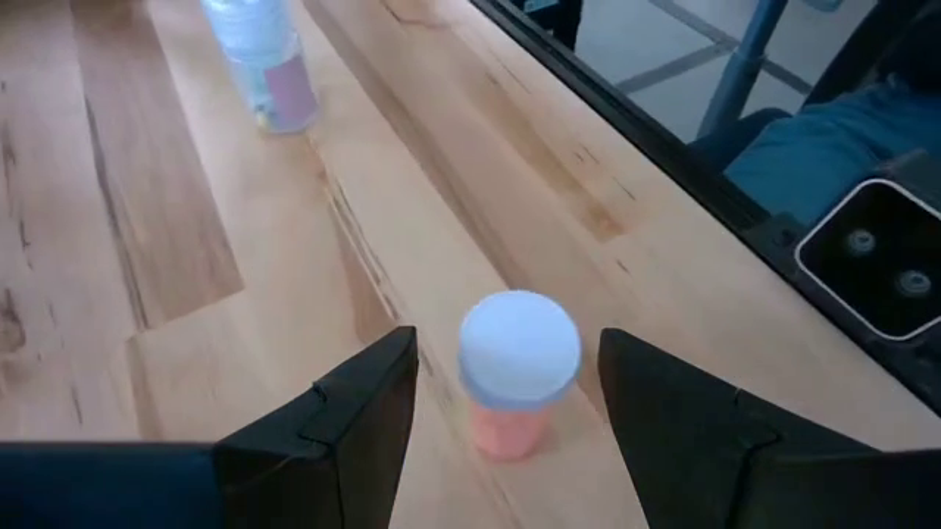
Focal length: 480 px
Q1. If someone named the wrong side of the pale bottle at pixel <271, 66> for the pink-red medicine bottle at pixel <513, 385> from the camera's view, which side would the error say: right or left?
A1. left

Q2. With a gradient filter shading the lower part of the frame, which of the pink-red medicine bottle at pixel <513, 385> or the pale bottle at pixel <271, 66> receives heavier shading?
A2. the pink-red medicine bottle

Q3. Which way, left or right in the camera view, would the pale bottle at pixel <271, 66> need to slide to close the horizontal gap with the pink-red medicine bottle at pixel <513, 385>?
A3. right

